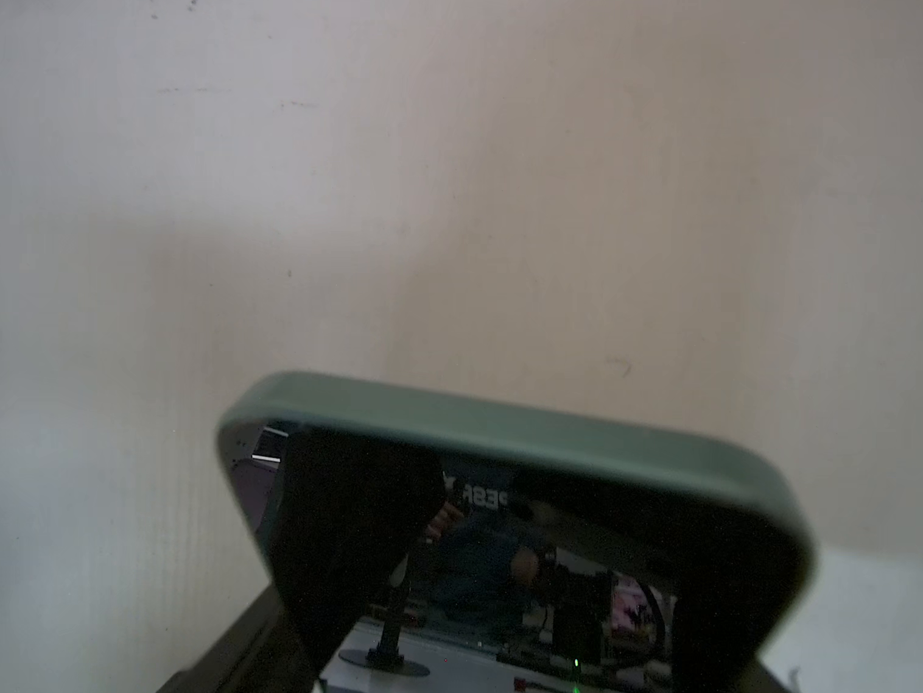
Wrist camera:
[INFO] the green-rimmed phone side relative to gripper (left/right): right
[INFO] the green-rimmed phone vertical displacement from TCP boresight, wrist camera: up: 0.03 m
